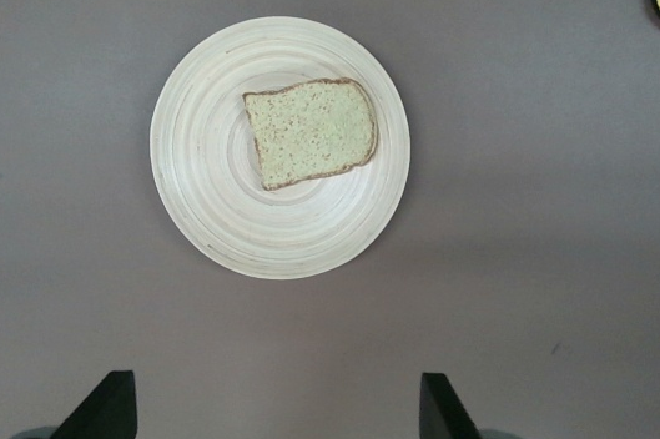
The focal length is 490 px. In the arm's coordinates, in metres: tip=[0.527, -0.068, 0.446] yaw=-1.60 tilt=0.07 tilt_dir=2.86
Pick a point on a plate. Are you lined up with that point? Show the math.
Plate: at (300, 231)
Where the gripper would land: (306, 214)
Error right in the picture ≈ -0.007 m
Error up in the picture ≈ -0.020 m
Picture right, in the arm's axes = (cos(yaw), sin(yaw)) = (cos(-1.60), sin(-1.60)) = (-0.029, -1.000)
Picture up, in the arm's axes = (-sin(yaw), cos(yaw)) = (1.000, -0.029)
Move = error right × picture right + error up × picture up = -0.007 × (-0.029, -1.000) + (-0.020) × (1.000, -0.029) = (-0.020, 0.008) m
New position = tip + move = (0.527, -0.068) + (-0.020, 0.008) = (0.507, -0.060) m
Distance to move = √((-0.020)² + 0.008²) = 0.022 m
Lined up (within 0.02 m)? 0.022 ≥ 0.02, so no
